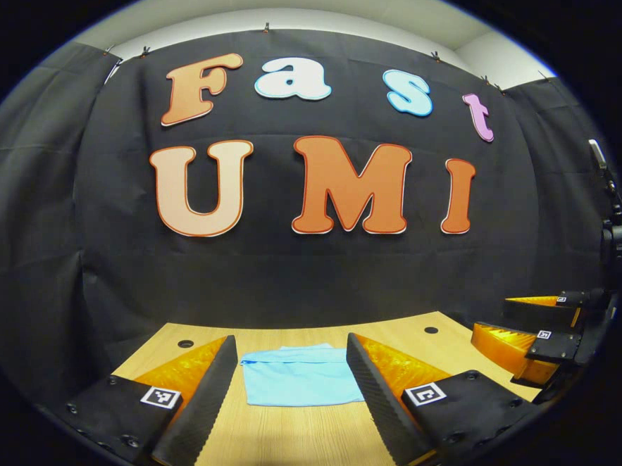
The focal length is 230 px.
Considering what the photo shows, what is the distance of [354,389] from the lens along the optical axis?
0.403 meters

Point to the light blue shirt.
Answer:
[298,376]

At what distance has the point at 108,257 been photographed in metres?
0.519

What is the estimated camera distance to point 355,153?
0.651 metres

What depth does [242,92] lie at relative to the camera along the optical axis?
0.581 meters

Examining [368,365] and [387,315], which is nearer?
[368,365]

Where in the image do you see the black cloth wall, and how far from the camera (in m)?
[263, 281], 0.695 m

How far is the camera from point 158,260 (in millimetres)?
623

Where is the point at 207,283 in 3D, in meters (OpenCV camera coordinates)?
(-0.339, 0.187, 0.669)

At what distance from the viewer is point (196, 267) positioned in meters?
0.652

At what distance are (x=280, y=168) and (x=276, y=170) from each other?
0.014m

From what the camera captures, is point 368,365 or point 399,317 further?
point 399,317

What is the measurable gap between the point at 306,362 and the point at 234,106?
35.39 inches

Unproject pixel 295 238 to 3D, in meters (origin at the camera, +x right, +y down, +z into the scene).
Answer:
(-0.046, 0.018, 0.677)

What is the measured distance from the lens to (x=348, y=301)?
753mm

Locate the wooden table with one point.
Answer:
(298,443)

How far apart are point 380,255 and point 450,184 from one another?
419 mm

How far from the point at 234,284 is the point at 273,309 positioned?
0.165m

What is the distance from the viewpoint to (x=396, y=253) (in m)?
0.733

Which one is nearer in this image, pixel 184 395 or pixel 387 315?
pixel 184 395
